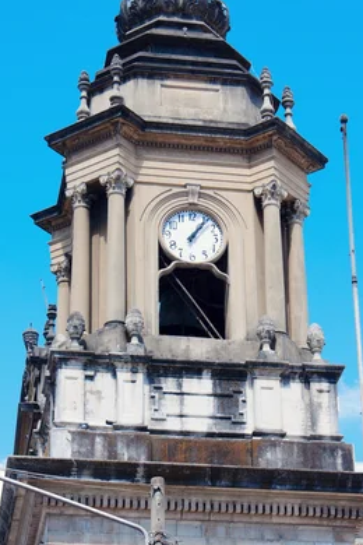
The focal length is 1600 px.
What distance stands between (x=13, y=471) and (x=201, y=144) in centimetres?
1126

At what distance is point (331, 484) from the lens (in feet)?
100

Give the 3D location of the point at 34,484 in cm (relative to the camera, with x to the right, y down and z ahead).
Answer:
(-272, 391, 2947)

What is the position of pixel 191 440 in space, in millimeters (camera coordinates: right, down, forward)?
(203, 3258, 30965)

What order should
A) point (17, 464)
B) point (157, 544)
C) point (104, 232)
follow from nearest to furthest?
point (157, 544), point (17, 464), point (104, 232)

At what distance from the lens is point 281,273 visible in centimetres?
3398

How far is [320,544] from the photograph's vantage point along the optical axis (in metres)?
30.5

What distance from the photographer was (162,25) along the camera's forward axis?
38177mm

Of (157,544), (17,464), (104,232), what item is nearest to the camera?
(157,544)

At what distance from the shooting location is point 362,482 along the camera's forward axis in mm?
30567

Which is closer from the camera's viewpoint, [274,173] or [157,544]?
[157,544]

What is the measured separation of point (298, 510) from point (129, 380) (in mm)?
4185

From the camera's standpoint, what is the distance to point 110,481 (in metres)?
29.7

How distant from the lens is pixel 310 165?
36.3 metres

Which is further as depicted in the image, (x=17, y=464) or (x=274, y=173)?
(x=274, y=173)

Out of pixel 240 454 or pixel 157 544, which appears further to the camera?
pixel 240 454

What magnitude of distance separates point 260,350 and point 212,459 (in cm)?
290

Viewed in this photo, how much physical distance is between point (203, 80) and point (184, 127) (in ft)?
6.39

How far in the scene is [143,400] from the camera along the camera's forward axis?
103ft

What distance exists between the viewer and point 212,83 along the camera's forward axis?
36.7 meters

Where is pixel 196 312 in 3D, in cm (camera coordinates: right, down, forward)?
(33, 89, 3581)

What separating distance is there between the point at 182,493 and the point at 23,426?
9705 mm

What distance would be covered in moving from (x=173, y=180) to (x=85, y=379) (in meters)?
5.57
